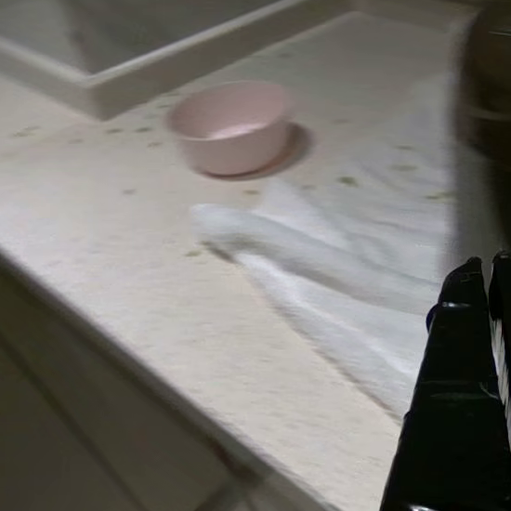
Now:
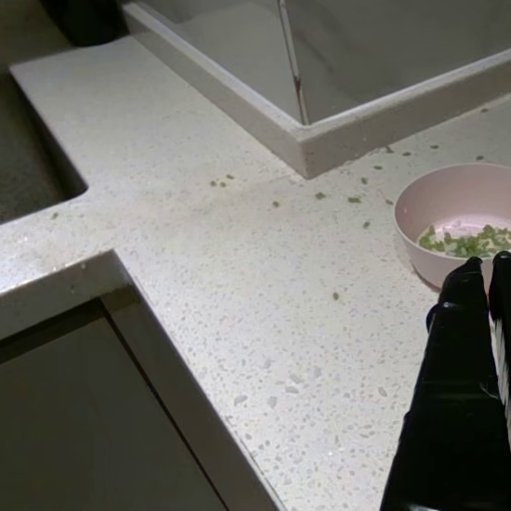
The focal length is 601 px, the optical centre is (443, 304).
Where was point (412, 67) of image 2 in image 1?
[181, 22]
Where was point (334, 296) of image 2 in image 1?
[132, 192]
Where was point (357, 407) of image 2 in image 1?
[148, 252]
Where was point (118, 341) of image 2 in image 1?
out of view
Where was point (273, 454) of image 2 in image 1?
[83, 289]
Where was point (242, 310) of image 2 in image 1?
[51, 212]
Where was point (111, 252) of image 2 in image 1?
out of view
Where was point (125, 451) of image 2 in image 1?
out of view
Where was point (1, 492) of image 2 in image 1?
out of view
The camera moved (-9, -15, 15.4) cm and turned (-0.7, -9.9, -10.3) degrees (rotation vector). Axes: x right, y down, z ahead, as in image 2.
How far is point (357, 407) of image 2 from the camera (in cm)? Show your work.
Same point in image 1: (148, 252)
Lens distortion: small
Without the rotation = (148, 252) rotated by (0.7, 9.9, 10.3) degrees = (280, 208)
Disparity in y = 208 - 407 = -199 px
Pixels from centre = 208 - 304 = -96 px
Depth = (focal length * move down - pixels from centre * move ahead) / disparity = (601 * (-15) - (-96) * 15.4) / (-199) = (-9015 - (-1478.4)) / (-199) = -7536.6 / (-199) = 37.9 cm
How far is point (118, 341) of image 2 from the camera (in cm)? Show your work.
Same point in image 1: out of view, so can't triangulate
Depth by eye ≈ 56.1 cm
